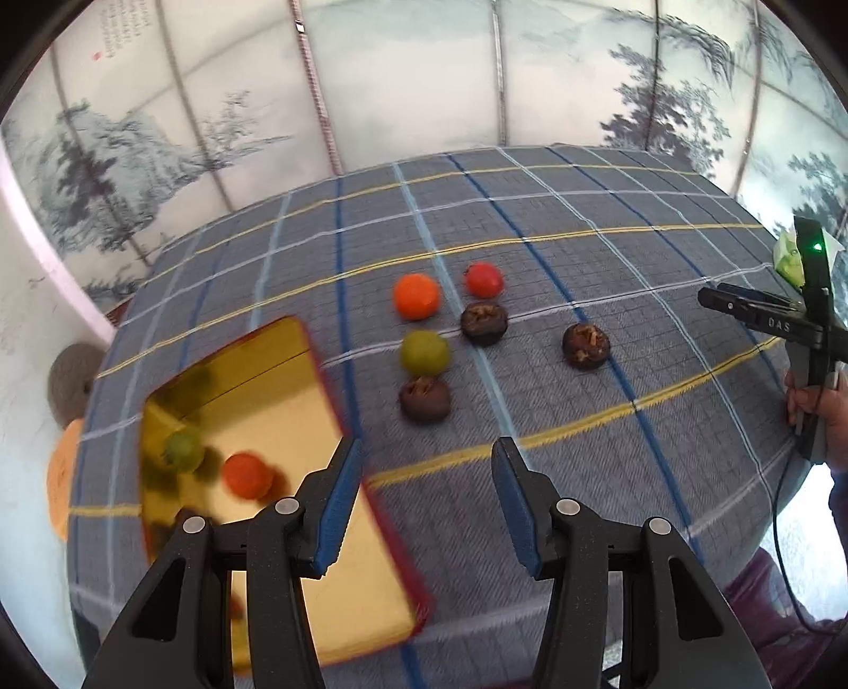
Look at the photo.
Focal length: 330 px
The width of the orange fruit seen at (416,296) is 1.6 in.
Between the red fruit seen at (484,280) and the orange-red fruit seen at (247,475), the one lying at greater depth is the red fruit.
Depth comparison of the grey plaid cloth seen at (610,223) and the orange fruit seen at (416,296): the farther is the grey plaid cloth.
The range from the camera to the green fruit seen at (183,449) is 7.9 in.
